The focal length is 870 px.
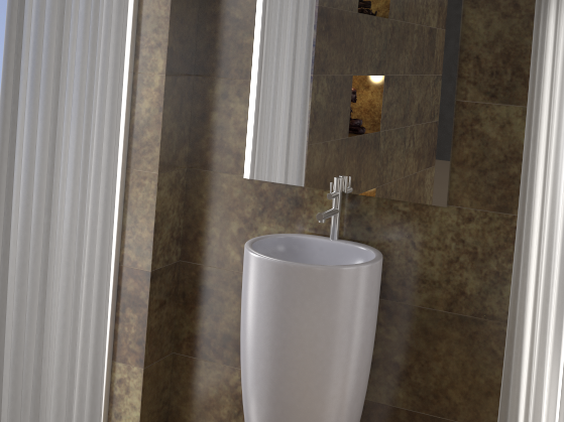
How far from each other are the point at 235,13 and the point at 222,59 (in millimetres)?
183

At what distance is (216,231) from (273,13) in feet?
2.79

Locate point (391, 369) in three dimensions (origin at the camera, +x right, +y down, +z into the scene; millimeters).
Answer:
(380, 534, 3141)

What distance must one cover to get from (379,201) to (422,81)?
45 centimetres

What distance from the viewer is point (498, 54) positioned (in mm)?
2821

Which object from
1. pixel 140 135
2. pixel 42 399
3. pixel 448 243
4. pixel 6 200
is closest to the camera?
pixel 6 200

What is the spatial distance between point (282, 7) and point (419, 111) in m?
0.64

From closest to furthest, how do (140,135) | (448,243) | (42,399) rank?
1. (42,399)
2. (448,243)
3. (140,135)

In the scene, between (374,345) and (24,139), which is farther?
(374,345)

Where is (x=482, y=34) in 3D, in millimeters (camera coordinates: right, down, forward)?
(668, -581, 2832)

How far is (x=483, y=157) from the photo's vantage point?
290 centimetres

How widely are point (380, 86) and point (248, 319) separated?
0.90 m

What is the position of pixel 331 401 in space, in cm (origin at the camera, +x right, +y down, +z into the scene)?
(16, 58, 285)

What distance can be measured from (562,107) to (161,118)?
54.8 inches

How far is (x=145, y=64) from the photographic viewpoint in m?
3.16

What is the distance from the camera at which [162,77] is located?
3135mm

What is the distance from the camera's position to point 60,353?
278cm

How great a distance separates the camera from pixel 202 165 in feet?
11.0

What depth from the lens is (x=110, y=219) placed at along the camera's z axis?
2879 millimetres

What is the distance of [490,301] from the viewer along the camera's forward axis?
9.71ft

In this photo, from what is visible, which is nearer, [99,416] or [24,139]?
[24,139]

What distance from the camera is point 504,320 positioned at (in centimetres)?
295

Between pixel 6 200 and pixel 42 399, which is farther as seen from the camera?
pixel 42 399
